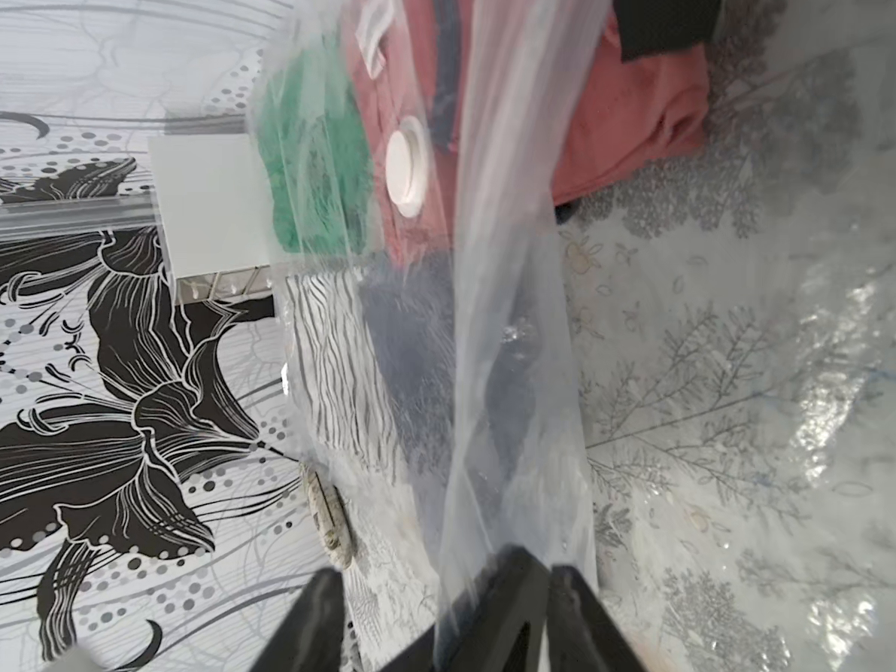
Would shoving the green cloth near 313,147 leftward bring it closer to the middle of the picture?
no
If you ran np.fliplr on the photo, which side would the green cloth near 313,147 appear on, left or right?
right
